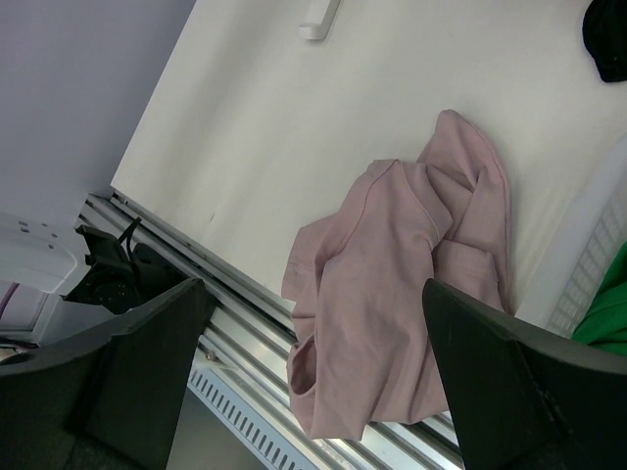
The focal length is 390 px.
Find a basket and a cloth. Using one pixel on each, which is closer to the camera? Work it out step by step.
Basket: at (591, 234), depth ~ 23.6 cm
Cloth: at (429, 217), depth ~ 33.7 cm
Comparison: 23.6 < 33.7
Closer to the camera: basket
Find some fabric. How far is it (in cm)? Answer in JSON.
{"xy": [603, 24], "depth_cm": 32.6}
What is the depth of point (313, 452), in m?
0.396
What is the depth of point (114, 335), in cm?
9.1
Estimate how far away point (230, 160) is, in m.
0.556
